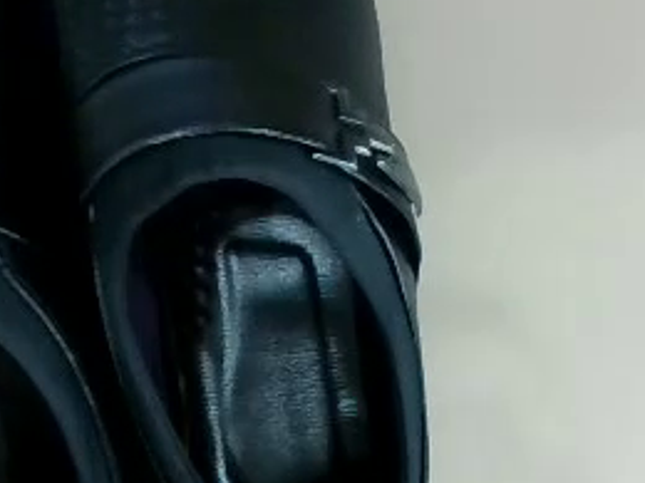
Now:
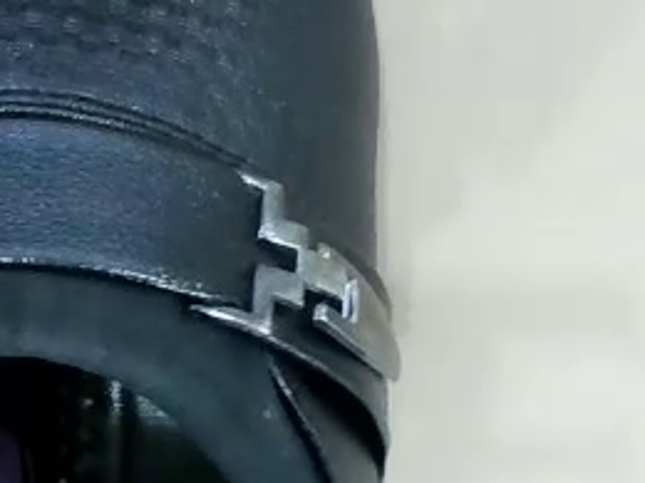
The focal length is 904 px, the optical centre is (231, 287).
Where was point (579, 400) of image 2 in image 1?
[537, 247]
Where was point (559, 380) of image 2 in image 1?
[521, 233]
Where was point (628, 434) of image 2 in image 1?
[575, 270]
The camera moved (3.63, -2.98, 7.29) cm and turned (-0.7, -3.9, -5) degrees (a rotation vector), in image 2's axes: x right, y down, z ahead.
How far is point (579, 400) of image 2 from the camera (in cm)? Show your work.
Match in image 1: (537, 247)
Lens distortion: too large to triangulate
Estimated depth: about 17.8 cm
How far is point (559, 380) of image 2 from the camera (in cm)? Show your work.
Match in image 1: (521, 233)
Lens distortion: too large to triangulate
Estimated depth: about 17.8 cm
